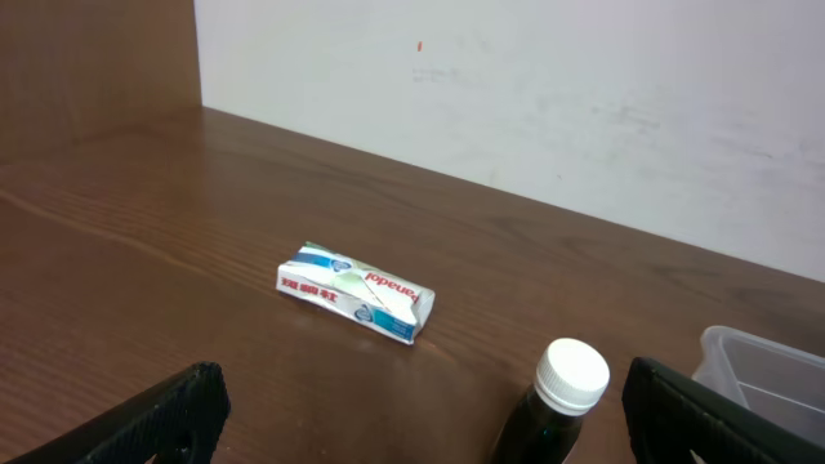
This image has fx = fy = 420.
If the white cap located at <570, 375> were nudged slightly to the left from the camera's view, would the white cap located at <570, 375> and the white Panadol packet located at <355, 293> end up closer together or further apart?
Closer together.
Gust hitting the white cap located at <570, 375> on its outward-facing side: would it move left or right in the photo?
Left.
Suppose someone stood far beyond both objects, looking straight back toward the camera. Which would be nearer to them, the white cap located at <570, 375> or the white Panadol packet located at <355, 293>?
The white Panadol packet.
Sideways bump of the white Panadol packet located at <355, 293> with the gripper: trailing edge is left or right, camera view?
Right.
